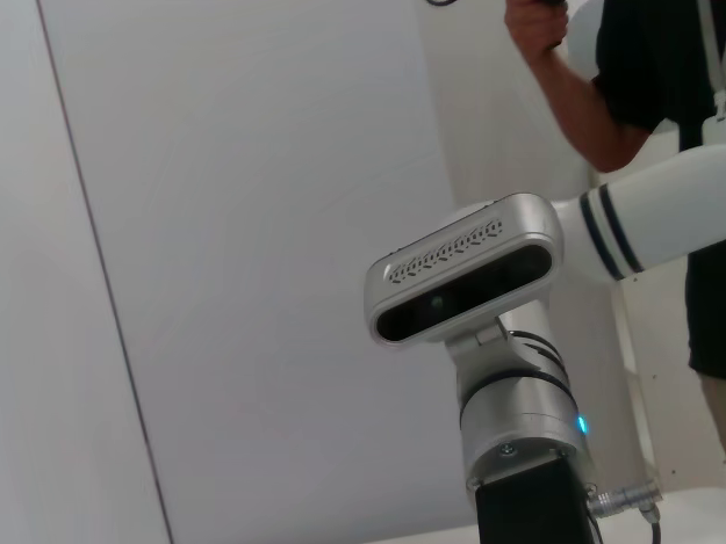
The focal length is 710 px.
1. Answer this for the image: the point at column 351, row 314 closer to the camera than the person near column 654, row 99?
Yes
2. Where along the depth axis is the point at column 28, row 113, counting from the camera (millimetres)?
692 millimetres
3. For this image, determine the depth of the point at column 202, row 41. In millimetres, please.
732 millimetres
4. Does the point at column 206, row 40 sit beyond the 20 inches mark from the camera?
Yes
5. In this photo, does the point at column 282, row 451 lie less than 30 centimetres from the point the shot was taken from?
No
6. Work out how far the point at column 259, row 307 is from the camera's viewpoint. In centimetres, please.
76.3 centimetres
